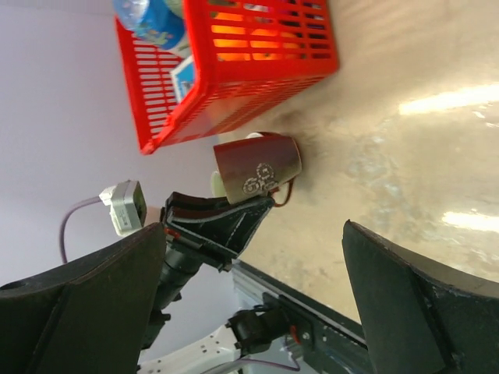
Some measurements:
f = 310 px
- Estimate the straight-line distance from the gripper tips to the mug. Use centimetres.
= 16.9
